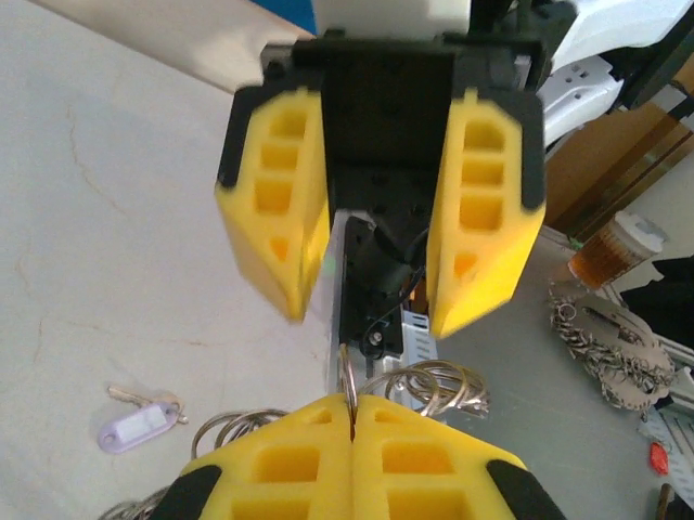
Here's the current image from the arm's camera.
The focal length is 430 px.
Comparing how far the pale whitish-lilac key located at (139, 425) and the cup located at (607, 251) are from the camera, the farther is the cup.
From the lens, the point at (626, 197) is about 0.98 m away.
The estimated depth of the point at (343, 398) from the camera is 0.09 m.
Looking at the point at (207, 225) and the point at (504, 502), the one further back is the point at (207, 225).
